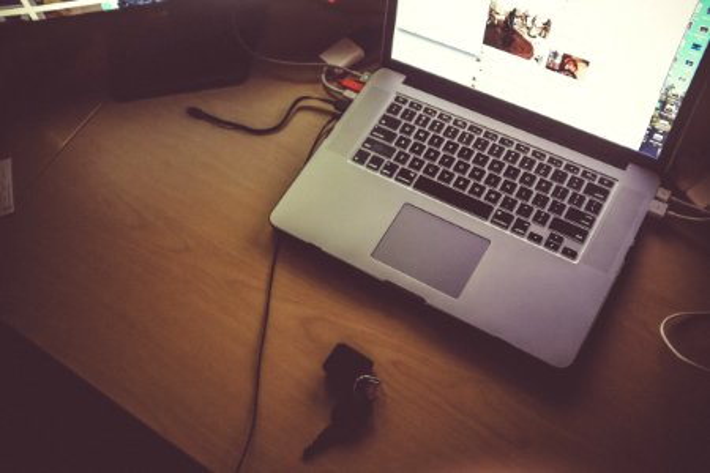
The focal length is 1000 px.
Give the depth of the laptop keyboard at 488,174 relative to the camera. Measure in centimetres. 109.4 cm
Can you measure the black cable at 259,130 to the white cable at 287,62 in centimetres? 11.4 cm
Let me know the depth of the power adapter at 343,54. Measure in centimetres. 124.6 cm
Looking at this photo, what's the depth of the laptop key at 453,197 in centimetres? 108.4 cm
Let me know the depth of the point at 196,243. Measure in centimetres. 110.5 cm
